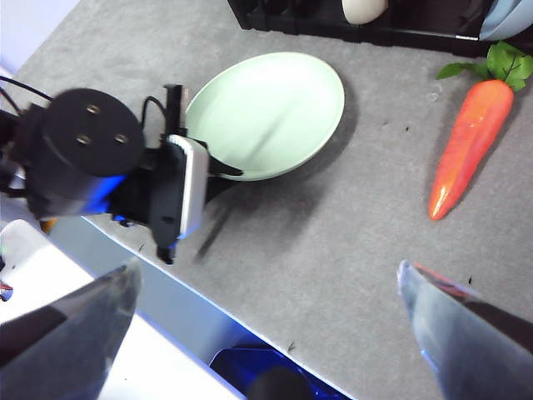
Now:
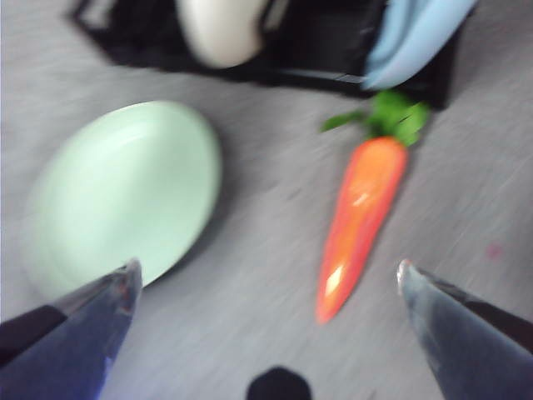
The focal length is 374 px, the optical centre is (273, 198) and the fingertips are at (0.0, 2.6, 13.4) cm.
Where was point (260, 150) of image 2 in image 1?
[377, 94]
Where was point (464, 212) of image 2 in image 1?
out of view
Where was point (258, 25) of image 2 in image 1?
out of view
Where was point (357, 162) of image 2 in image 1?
[470, 98]
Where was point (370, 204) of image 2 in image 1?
[479, 134]
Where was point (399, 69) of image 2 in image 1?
[513, 23]
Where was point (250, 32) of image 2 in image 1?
out of view
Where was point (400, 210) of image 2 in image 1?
[506, 143]
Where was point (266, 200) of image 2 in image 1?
[381, 133]
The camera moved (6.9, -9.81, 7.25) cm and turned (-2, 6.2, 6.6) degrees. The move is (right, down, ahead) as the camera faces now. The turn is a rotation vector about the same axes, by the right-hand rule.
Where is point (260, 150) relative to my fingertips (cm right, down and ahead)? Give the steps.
In image 1: (377, 94)
Lens distortion: small
Without the rotation = (377, 94) rotated by (2, -6.2, -6.6) degrees = (322, 73)
Parallax in y = 73 − 150 = -77 px
Pixels from centre = 73 − 198 = -125 px
Depth = (focal length × move down − pixels from centre × move ahead) ÷ parallax = (374 × (-9.81) − (-125) × 7.25) ÷ (-77) = (-3668.94 − (-906.25)) ÷ (-77) = -2762.69 ÷ (-77) = 35.9 cm
Right of the camera = (x − centre x) × depth ÷ focal length = (260 − 273) × 35.9 ÷ 374 = -1.2 cm
Down from the camera = (y − centre y) × depth ÷ focal length = (150 − 198) × 35.9 ÷ 374 = -4.6 cm
Offset = (right, down, depth) − fingertips = (-1.2, -4.6, 35.9) − (0.0, 2.6, 13.4) = (-1.2, -7.2, 22.5) cm
Would the fingertips close on that exact spot? no
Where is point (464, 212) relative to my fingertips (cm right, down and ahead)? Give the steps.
In image 1: out of view, so can't triangulate
Depth by eye ≈ 28.9 cm
Right of the camera ≈ 14.6 cm
Down from the camera ≈ 1.0 cm
Offset = (right, down, depth) − fingertips = (14.6, 1.0, 28.9) − (0.0, 2.6, 13.4) = (14.6, -1.6, 15.5) cm
Would the fingertips close on that exact spot? no
